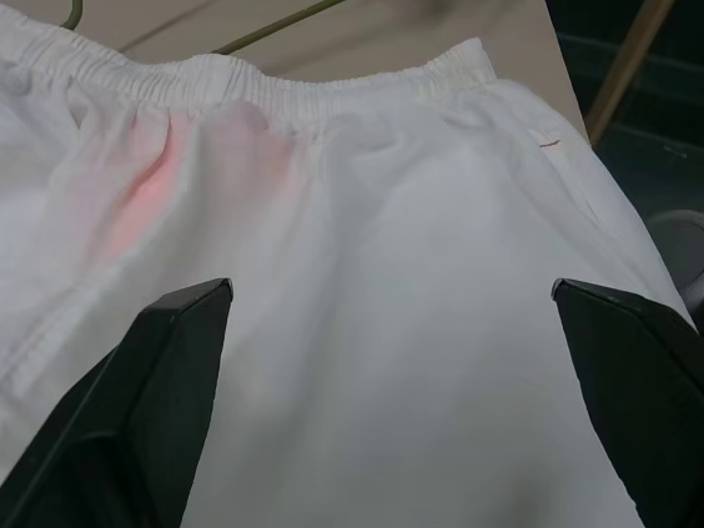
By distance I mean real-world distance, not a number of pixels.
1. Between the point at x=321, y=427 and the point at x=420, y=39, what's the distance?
About 8.9 inches apart.
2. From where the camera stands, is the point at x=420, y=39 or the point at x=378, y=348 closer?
Looks like the point at x=378, y=348.
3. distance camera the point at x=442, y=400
That's 5.9 inches.
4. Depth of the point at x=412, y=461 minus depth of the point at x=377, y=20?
That's about -5.9 inches.
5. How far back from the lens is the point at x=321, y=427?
About 5.7 inches from the camera.
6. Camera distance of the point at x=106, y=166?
Maybe 7.7 inches.
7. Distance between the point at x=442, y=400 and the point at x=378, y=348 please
They're about 1.0 inches apart.
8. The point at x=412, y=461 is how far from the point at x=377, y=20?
About 9.9 inches apart.
